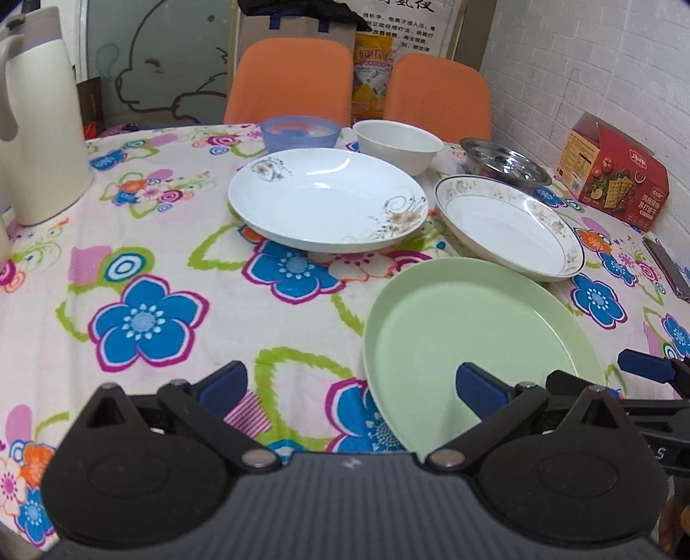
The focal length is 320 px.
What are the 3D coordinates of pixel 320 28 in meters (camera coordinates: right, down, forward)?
(-0.127, -0.924, 0.869)

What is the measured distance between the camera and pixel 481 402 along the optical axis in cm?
11.2

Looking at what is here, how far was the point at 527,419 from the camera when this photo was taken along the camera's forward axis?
73 mm

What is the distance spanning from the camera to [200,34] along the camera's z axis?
3.094 ft

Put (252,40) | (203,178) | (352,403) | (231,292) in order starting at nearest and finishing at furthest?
(352,403), (231,292), (203,178), (252,40)

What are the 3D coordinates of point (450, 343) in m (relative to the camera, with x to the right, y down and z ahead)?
(0.063, 0.039, 0.208)

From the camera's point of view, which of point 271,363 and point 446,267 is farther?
point 446,267

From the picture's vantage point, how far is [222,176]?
12.90 inches

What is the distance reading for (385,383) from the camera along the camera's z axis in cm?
17.9

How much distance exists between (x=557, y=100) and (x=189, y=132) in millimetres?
993

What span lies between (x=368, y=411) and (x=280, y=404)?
0.05 m

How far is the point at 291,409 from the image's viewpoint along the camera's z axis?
16.2 cm

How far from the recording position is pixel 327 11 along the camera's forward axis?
0.81 m

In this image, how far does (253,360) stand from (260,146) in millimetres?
333

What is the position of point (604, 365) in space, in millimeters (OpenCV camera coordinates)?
(214, 68, 209)

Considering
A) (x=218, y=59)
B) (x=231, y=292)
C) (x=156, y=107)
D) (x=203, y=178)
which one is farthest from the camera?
(x=156, y=107)

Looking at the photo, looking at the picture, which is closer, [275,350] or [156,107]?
[275,350]

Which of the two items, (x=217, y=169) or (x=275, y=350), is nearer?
(x=275, y=350)

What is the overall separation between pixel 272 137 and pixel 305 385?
28.0 centimetres

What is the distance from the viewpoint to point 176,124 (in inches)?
48.30

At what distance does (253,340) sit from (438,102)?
3.118ft

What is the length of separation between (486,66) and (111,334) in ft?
5.04

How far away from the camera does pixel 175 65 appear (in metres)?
1.02
